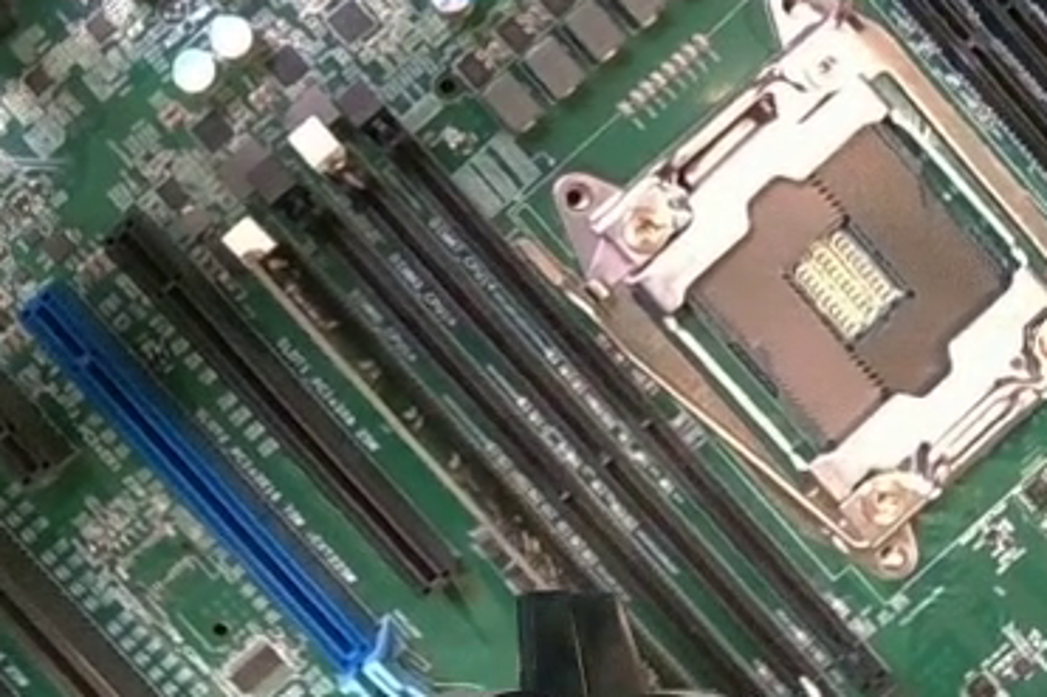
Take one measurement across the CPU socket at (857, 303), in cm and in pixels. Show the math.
Real span ≈ 8.4 cm
Opposite edges: (701, 128), (988, 450)
Apparent span = √((988 − 701)² + (450 − 128)²) = 431 px
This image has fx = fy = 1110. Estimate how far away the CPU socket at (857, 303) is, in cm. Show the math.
Distance = focal length × real span / apparent span = 1110 × 8.4 / 431 = 21.6 cm
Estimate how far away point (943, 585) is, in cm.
21.8
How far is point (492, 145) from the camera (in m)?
0.215
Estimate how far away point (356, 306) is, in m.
0.213
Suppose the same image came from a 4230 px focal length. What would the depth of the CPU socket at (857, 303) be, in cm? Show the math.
Distance = focal length × real span / apparent span = 4230 × 8.4 / 431 = 82.4 cm
